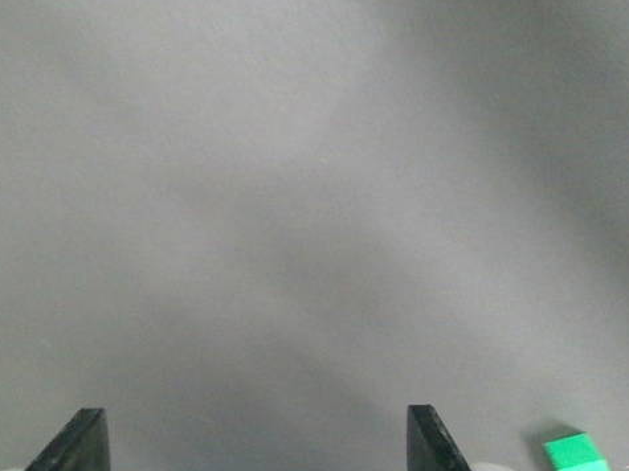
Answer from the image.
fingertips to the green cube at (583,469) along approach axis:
10 inches.
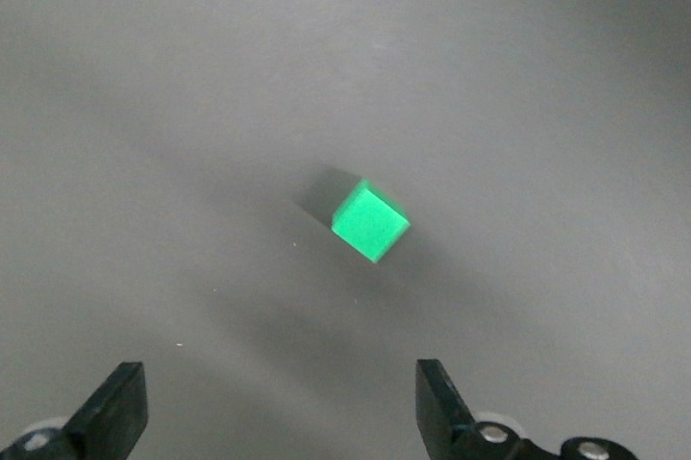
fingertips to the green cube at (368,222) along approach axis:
5 inches.
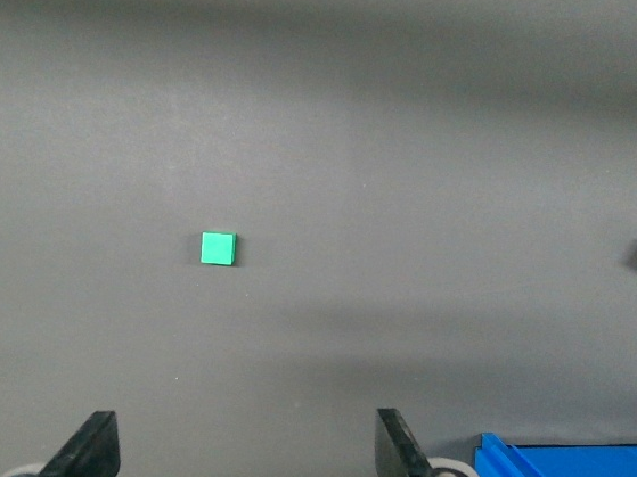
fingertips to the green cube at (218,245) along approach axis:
15 inches.
